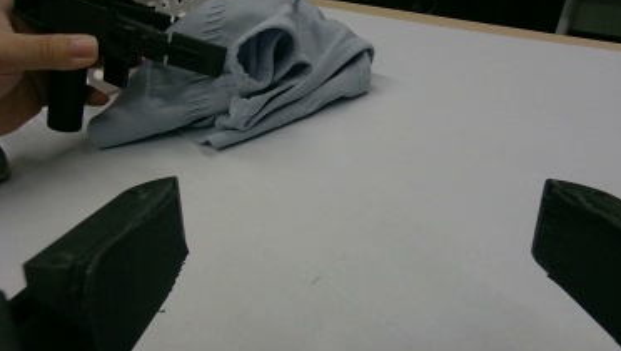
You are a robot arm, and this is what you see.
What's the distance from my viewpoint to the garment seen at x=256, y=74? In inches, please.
~11.5 inches

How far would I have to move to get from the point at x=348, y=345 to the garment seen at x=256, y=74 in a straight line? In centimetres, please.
~21.3 centimetres

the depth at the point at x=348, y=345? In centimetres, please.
~16.1 centimetres

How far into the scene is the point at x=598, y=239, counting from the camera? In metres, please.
~0.070 metres

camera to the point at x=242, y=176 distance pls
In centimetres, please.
~26.1 centimetres

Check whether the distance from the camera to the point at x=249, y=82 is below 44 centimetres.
Yes

